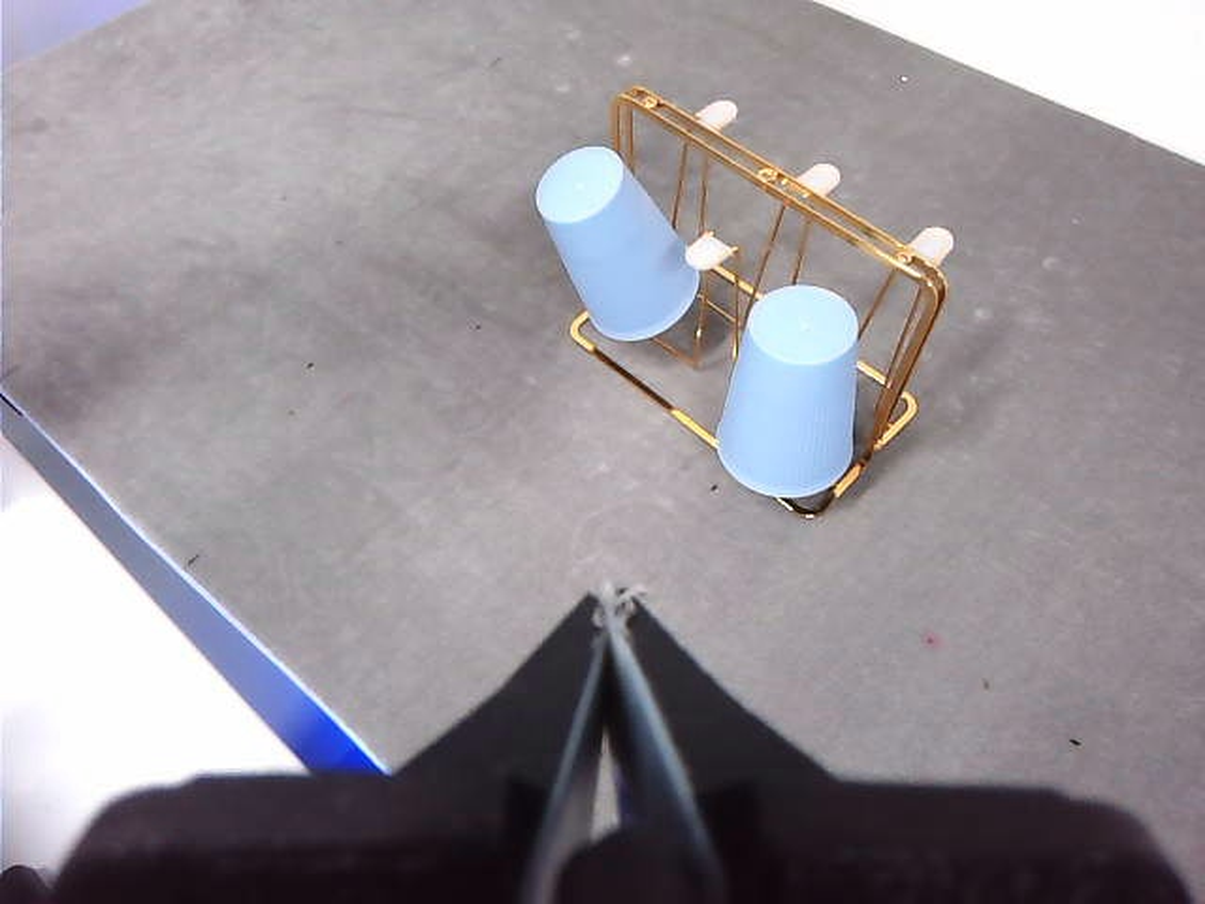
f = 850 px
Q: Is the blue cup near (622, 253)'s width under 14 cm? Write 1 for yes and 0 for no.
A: 1
